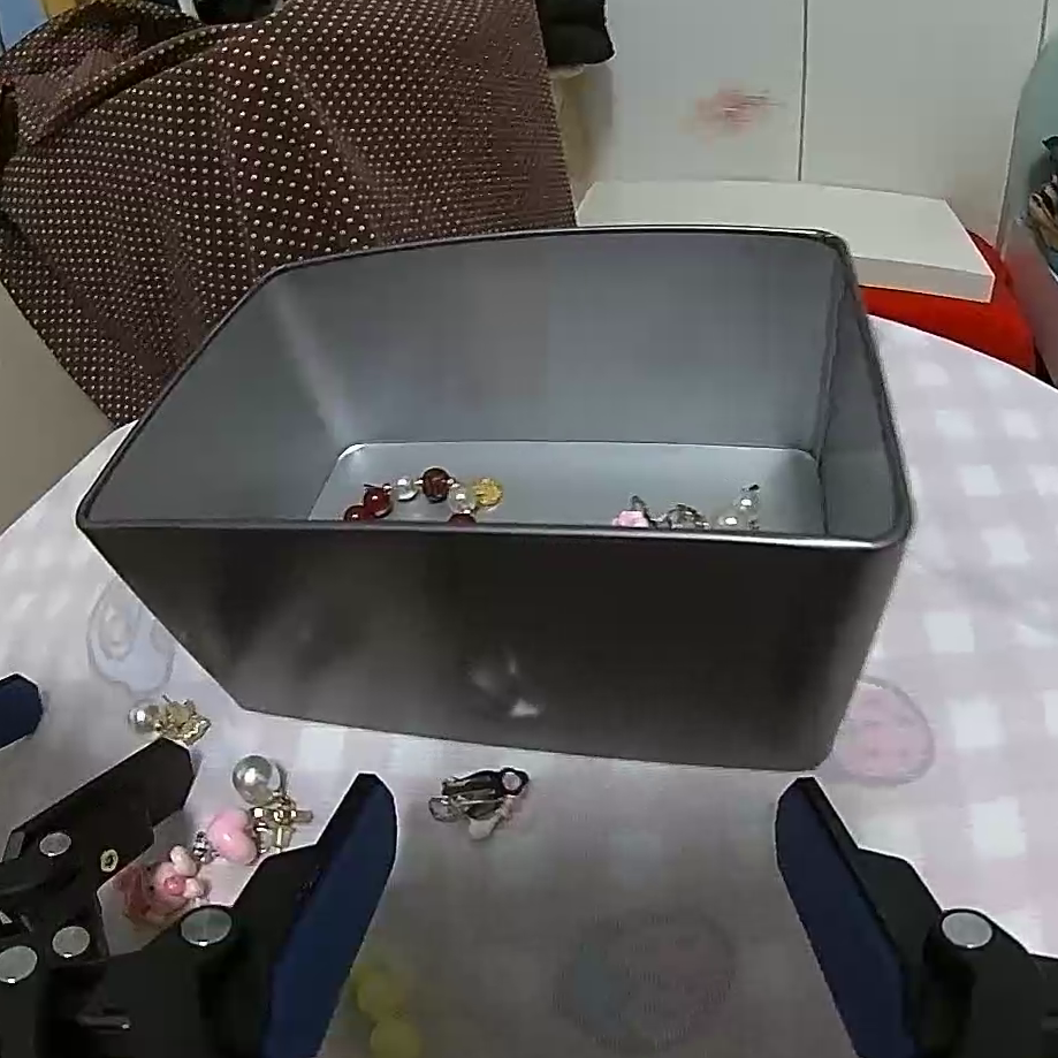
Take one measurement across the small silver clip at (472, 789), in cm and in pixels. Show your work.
Actual size ≈ 1.5 cm
Opposite edges: (451, 776), (511, 815)
Size in pixels = √((511 − 451)² + (815 − 776)²) = 72 px
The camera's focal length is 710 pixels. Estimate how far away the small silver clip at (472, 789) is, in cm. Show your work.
Distance = focal length × actual size / size in pixels = 710 × 1.5 / 72 = 14.8 cm
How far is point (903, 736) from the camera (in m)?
0.14
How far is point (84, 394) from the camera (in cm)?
69.4
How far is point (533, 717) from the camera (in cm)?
13.4
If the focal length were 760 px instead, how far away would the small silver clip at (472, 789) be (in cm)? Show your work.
Distance = focal length × actual size / size in pixels = 760 × 1.5 / 72 = 15.8 cm
